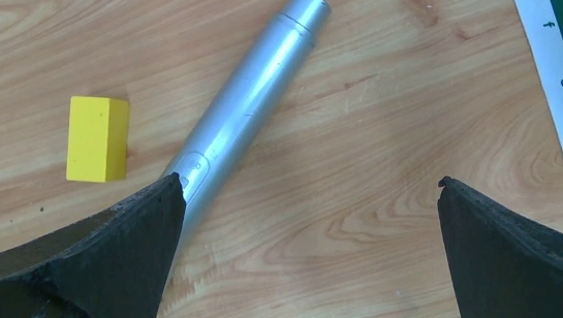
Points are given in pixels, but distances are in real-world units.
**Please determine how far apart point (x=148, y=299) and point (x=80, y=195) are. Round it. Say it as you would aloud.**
eight inches

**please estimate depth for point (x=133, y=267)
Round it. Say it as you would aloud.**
four inches

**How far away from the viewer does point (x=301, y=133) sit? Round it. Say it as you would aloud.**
eleven inches

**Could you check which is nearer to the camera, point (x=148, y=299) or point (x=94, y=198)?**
point (x=148, y=299)

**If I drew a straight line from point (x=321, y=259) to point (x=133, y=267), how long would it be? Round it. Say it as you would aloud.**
seven inches

